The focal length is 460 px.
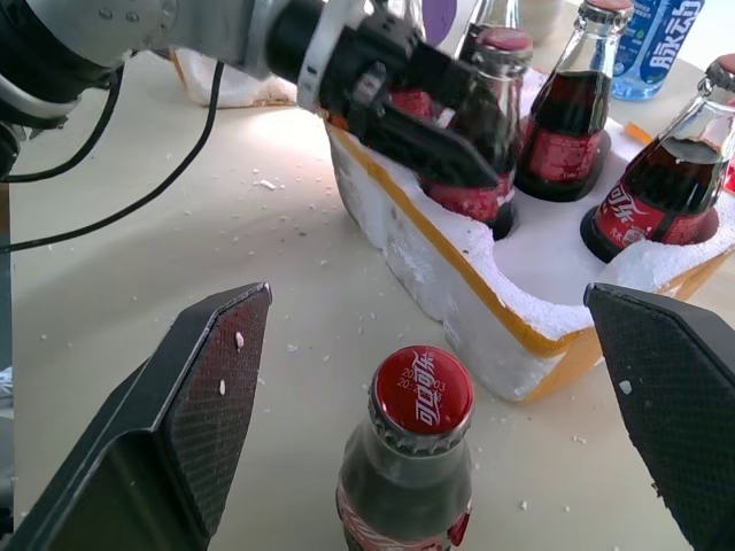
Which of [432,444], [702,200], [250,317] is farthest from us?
[702,200]

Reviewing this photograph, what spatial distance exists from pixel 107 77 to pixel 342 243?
8.14 inches

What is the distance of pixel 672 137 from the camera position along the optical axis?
23.6 cm

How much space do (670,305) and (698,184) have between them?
0.690 ft

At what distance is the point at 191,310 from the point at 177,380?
0.019 metres

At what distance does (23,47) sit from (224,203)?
0.215 m

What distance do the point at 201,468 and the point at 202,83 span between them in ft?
1.666

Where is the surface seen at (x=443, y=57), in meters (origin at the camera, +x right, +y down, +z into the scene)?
(0.047, -0.122, 0.253)

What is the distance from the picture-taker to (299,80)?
22.4 cm

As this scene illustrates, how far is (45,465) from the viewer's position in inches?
11.08

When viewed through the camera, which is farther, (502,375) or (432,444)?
(502,375)

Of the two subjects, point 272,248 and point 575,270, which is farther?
point 272,248

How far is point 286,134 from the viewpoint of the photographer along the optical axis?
0.503m

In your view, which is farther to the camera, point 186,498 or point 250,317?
point 250,317

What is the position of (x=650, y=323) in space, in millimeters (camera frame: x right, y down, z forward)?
(51, 9, 79)

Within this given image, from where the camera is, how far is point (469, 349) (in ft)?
0.926

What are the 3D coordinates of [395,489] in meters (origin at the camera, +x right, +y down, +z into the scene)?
(0.012, 0.073, 0.152)

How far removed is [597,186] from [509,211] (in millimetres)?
70

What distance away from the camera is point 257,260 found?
379 mm

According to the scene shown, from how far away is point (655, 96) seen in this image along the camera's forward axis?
572mm

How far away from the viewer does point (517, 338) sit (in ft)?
0.733

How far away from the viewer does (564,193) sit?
0.314 metres

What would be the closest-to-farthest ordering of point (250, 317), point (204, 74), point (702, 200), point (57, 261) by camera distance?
point (250, 317) → point (702, 200) → point (57, 261) → point (204, 74)
